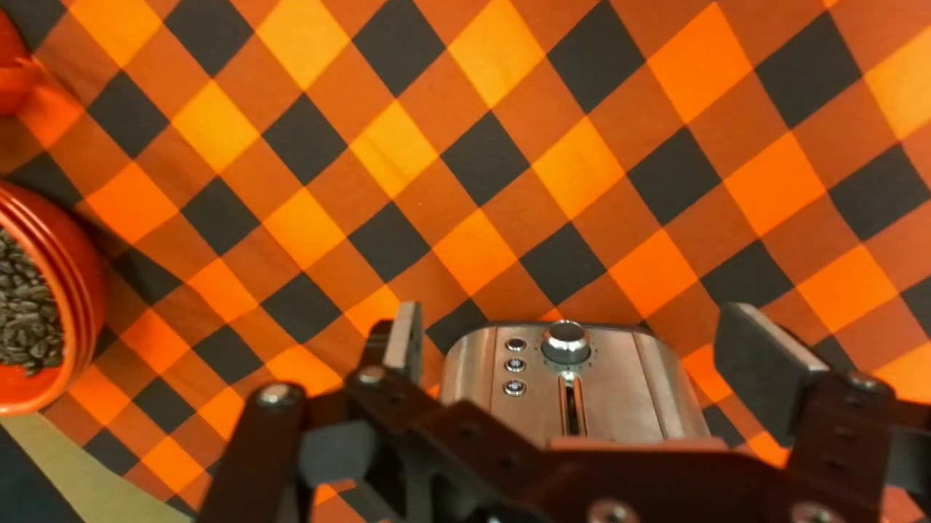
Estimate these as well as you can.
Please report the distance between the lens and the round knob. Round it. approximately 27 cm
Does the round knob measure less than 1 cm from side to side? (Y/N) N
